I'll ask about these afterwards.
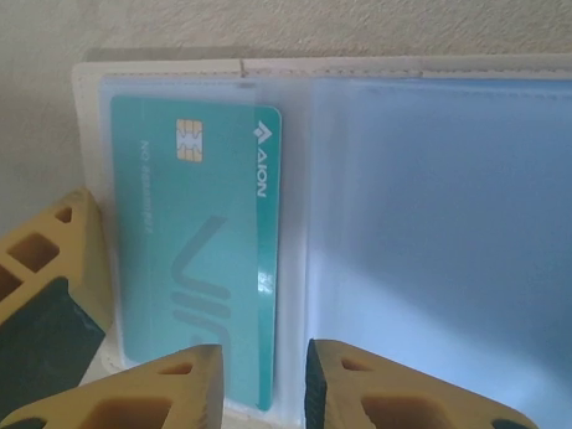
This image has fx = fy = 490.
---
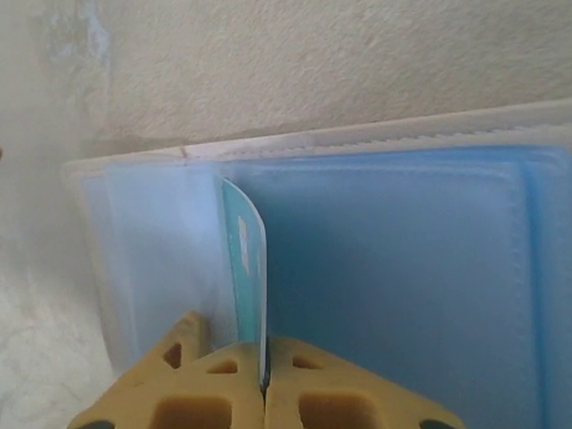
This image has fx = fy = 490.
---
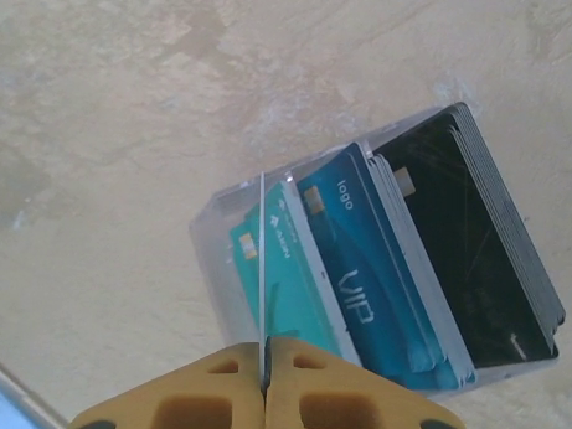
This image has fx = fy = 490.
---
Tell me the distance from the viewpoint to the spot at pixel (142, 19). 26.7 centimeters
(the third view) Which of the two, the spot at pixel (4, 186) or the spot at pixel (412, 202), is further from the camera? the spot at pixel (4, 186)
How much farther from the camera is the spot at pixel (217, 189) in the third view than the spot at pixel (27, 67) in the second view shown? 7.5 centimeters
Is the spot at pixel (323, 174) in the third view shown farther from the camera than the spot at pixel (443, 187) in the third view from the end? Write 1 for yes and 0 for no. 1
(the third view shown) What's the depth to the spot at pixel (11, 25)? 26.5 centimeters
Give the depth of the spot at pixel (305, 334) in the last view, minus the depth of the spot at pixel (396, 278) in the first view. 8.0 centimeters
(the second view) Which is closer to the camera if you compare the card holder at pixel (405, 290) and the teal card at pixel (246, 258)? the card holder
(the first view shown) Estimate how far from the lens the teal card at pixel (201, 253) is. 14.2 centimeters
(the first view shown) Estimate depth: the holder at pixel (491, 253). 10.8 centimeters
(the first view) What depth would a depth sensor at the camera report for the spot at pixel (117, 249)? 15.7 centimeters
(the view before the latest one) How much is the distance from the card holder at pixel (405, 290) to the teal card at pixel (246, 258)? 4.1 centimeters
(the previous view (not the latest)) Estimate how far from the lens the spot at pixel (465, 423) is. 9.4 centimeters
